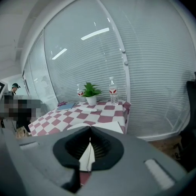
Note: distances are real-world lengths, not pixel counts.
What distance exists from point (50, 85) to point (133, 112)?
134.4cm

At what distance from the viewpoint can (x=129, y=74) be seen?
47.0 cm

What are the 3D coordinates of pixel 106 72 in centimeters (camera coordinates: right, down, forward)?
(8.2, -24.5, 52.5)

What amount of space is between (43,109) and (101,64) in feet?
7.175

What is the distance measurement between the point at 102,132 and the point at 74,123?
31.7cm

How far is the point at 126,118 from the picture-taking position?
0.580 meters

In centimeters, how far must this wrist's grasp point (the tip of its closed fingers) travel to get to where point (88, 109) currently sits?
37.8

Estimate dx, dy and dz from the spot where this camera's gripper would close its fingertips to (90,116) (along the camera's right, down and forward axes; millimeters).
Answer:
(-26, 75, 282)

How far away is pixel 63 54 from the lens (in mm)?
552

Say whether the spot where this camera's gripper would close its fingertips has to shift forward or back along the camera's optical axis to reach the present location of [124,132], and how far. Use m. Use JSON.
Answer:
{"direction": "forward", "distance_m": 0.126}

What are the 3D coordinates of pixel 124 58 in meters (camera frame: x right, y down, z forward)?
(0.231, -0.332, 0.416)

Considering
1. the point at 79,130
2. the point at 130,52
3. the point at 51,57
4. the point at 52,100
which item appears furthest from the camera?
the point at 52,100

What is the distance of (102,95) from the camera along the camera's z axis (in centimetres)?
62.7

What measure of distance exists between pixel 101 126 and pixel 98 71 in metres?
0.487

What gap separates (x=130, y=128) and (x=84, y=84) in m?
0.812

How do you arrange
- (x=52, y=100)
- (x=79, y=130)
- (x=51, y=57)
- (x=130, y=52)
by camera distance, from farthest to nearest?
(x=52, y=100), (x=51, y=57), (x=130, y=52), (x=79, y=130)

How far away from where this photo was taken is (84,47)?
47.3 centimetres

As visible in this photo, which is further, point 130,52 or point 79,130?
point 130,52

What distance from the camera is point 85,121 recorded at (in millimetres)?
345

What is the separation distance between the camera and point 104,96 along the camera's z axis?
0.623 meters

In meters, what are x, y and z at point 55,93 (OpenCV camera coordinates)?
(-0.756, -0.074, 0.861)

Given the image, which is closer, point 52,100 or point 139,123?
point 139,123

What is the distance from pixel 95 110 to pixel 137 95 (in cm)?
43.0

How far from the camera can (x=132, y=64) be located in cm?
43.1

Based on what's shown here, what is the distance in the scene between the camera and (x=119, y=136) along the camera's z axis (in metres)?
0.066

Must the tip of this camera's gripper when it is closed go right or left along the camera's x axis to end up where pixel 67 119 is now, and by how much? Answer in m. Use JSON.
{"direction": "left", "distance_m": 0.210}
